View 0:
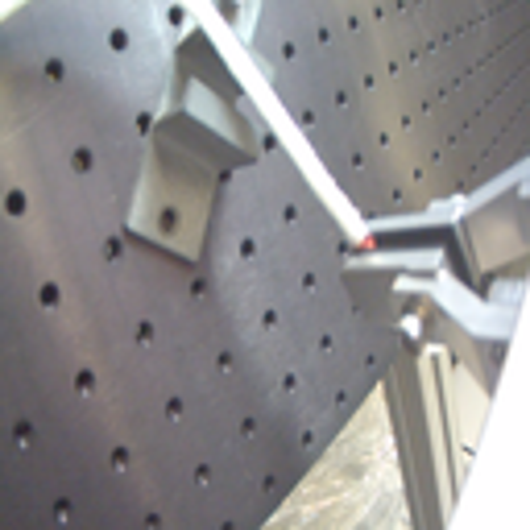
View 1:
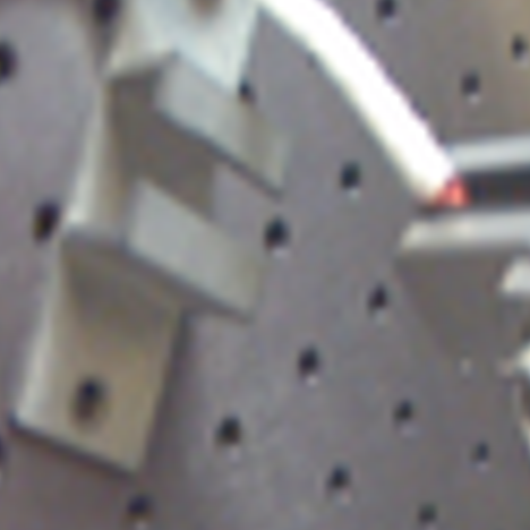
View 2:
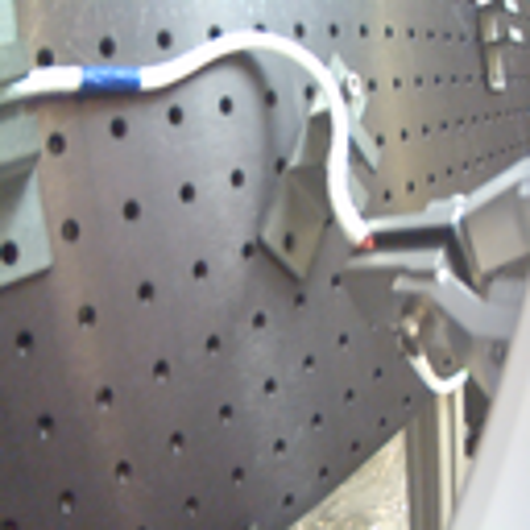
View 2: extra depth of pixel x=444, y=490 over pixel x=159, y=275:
6.2 in
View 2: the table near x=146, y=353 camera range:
6.5 in
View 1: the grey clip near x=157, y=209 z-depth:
5.9 in
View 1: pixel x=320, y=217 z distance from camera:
8.2 in
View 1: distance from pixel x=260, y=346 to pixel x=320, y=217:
1.1 in
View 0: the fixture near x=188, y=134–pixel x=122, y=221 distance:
1.2 in
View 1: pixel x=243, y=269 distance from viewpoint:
6.3 in
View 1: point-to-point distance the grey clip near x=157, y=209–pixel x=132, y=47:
1.4 in
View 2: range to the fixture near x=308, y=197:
8.1 in
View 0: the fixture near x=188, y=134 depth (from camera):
5.5 in
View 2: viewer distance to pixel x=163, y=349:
6.6 in
